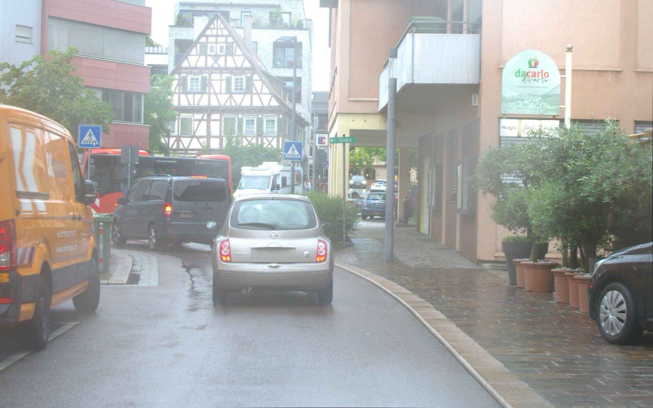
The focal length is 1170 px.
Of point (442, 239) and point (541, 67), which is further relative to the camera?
point (442, 239)

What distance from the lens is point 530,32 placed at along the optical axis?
77.1ft

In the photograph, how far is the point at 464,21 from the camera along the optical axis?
29592 mm

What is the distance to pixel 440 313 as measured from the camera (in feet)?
47.6

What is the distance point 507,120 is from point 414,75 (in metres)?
2.23

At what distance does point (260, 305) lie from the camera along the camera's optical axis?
1545 centimetres

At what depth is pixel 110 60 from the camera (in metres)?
56.2

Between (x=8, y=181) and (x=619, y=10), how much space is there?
16533 mm

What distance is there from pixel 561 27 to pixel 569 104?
1560 millimetres

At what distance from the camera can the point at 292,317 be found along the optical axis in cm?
1452

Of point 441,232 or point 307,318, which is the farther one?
point 441,232

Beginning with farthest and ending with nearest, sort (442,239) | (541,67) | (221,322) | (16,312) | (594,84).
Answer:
(442,239) > (594,84) > (541,67) > (221,322) > (16,312)

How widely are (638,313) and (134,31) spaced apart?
49326 millimetres

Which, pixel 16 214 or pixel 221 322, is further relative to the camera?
pixel 221 322

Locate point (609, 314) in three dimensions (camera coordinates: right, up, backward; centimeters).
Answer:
(284, -114, -1159)

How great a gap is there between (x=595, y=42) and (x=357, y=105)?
10210mm

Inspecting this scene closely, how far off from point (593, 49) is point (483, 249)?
15.2 ft

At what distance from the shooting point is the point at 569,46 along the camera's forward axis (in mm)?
23520

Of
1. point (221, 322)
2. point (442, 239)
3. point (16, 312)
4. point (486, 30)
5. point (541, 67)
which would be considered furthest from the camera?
point (442, 239)

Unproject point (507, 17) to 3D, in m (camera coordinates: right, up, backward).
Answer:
(3.68, 3.65, -23.44)

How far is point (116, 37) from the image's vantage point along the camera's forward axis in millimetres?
56760

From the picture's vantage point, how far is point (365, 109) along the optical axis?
32.7m

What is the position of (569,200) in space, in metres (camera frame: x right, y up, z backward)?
(2.98, 0.00, -14.17)
